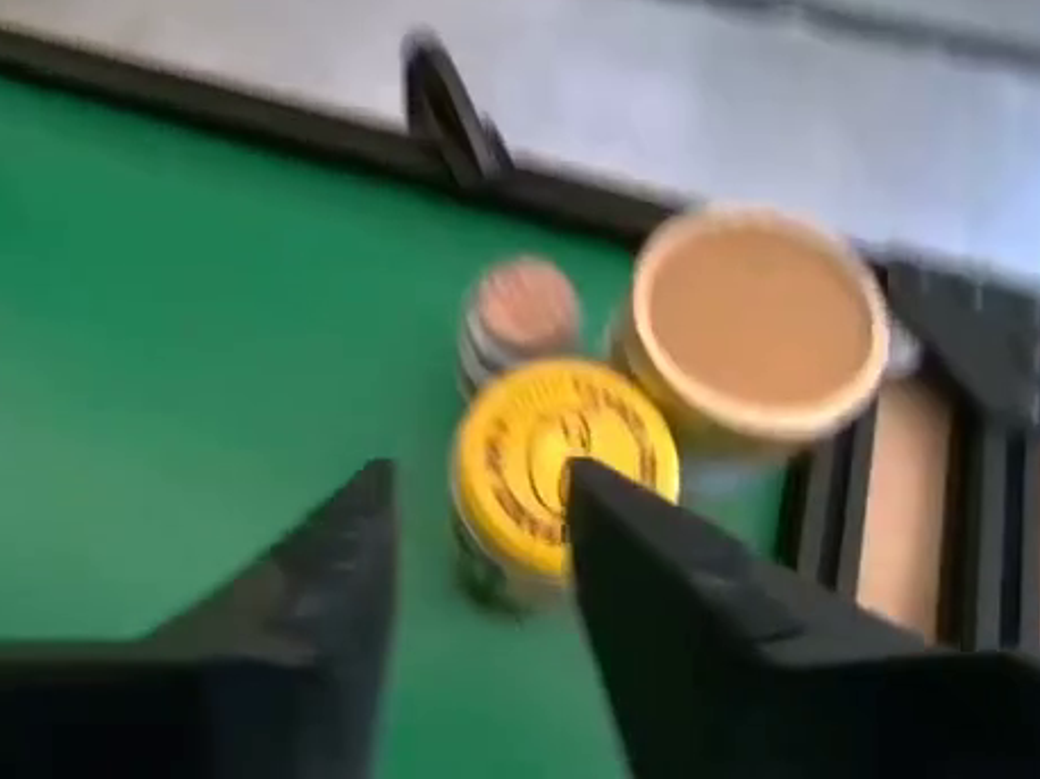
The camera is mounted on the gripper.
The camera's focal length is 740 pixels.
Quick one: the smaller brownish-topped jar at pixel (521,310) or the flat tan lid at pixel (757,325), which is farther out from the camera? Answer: smaller brownish-topped jar
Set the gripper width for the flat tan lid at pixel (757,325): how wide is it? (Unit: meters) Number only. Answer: 0.058
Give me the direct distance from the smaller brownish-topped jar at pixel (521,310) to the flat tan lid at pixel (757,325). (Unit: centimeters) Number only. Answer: 7.6
